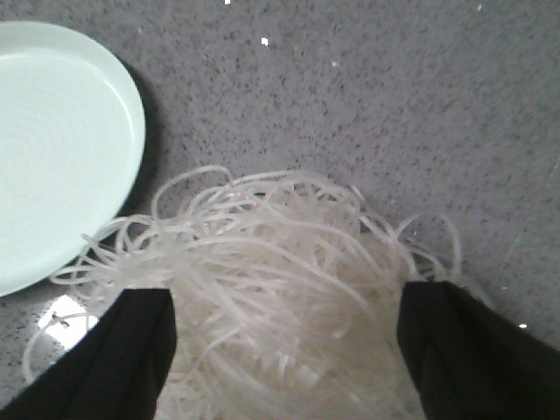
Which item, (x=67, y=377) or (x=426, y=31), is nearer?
(x=67, y=377)

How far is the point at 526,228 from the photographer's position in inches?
10.08

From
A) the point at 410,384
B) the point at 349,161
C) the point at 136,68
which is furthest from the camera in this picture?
the point at 136,68

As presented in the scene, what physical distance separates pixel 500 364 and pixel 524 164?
0.757 ft

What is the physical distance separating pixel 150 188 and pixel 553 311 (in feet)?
0.790

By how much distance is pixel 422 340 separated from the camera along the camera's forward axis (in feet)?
0.294

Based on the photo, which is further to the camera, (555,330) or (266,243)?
(555,330)

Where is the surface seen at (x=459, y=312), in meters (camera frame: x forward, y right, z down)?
(0.090, 0.038, 0.023)

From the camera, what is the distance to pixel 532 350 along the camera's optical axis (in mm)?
74

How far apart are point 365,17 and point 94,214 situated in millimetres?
224

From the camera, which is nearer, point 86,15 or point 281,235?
point 281,235

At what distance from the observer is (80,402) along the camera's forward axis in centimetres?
6.8

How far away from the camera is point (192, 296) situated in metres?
0.205

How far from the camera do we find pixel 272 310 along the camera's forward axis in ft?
0.645

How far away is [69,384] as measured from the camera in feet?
0.236

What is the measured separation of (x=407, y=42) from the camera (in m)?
0.298

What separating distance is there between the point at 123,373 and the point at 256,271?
13.7 cm

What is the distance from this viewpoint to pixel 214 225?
23.6 cm

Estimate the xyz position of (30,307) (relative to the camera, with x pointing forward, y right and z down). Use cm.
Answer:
(24.2, -13.8, 6.0)

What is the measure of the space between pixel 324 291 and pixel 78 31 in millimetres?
246

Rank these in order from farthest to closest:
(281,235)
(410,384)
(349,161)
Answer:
(349,161) > (281,235) > (410,384)

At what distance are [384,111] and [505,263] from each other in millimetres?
117

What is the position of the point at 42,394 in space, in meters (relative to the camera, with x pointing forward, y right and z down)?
(0.070, -0.038, 0.031)
